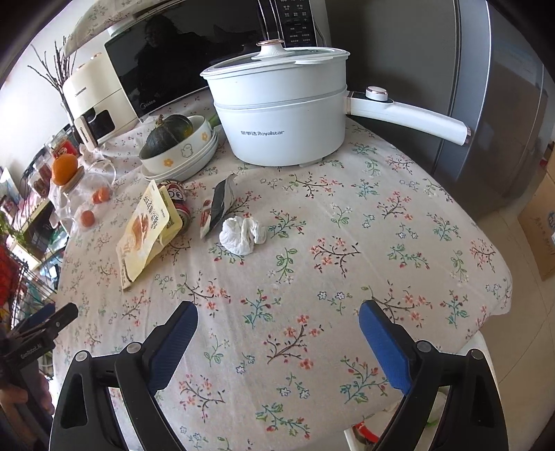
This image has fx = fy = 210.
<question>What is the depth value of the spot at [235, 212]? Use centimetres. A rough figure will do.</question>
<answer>Around 30 centimetres.</answer>
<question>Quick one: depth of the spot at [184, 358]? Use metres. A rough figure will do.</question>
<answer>That's 0.19 metres.</answer>
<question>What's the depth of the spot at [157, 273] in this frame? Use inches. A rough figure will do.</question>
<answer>Roughly 10 inches from the viewpoint.</answer>
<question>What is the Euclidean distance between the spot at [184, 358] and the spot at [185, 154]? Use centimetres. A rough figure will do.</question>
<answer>approx 31 centimetres</answer>
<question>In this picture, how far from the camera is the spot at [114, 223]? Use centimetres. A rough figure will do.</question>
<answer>Around 35 centimetres.</answer>
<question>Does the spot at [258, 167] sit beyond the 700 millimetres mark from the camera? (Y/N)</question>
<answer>N</answer>
